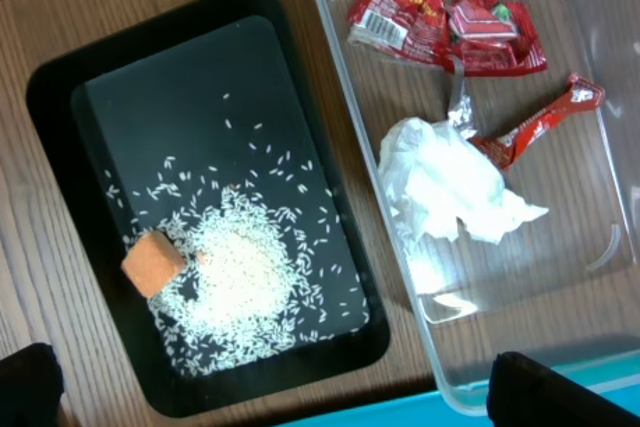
Q1. dist the red wrapper at (583, 96) to the black tray at (130, 108) (millimeters)?
A1. 315 mm.

Q2. I'm curious how wide the black tray is. Measure in millimeters.
A2. 191 mm.

Q3. What's the camera's distance to the black tray (millimeters)?
A3. 339 mm.

